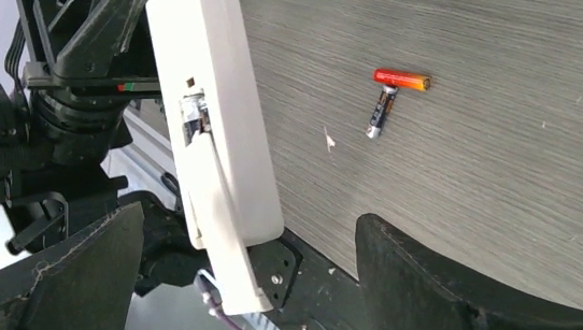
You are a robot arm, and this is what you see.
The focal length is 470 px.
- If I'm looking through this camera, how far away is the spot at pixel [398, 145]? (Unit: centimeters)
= 36.5
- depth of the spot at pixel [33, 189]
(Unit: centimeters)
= 28.7
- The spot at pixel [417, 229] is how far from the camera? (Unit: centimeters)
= 36.1
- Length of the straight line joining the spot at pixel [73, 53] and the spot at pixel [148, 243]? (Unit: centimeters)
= 23.2
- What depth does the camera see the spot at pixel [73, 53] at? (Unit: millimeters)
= 182
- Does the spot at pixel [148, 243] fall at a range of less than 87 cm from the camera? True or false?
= True.
